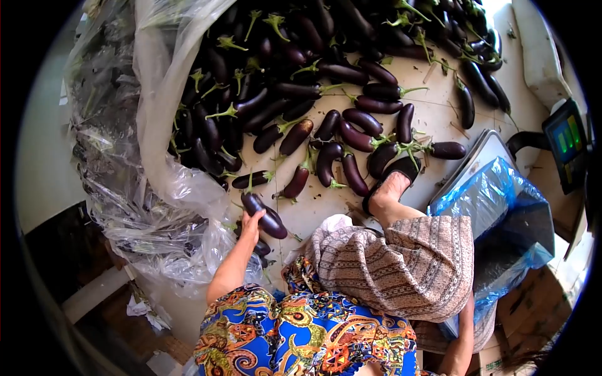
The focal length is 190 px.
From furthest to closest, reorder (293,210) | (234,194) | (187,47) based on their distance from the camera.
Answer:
(234,194) > (293,210) > (187,47)

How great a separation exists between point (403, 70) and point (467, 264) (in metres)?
0.57

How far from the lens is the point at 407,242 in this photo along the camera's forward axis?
0.859 feet

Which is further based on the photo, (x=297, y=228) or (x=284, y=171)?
(x=297, y=228)

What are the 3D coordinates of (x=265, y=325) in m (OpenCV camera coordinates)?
(-0.056, 0.183, 0.209)

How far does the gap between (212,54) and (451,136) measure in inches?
30.08

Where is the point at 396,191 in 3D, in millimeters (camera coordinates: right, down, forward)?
(259, 4, 513)

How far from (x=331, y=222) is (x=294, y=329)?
347 mm

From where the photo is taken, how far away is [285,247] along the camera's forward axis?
797 mm

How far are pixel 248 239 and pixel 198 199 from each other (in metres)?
0.21

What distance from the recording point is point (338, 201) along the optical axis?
25.88 inches

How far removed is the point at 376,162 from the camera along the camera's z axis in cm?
53.6

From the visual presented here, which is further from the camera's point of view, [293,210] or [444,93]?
[293,210]

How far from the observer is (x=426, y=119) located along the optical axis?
488 millimetres

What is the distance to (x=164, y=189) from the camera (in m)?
0.44

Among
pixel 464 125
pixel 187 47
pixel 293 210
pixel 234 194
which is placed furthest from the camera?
pixel 234 194

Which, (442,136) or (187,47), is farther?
(442,136)

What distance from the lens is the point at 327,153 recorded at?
57.3 centimetres

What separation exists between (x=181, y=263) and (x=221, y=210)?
43.2 centimetres

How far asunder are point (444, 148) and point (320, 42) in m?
0.47

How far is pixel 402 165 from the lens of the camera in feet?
1.73

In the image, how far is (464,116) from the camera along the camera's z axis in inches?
16.57

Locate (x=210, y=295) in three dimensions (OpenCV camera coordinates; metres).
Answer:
(-0.219, 0.241, 0.349)
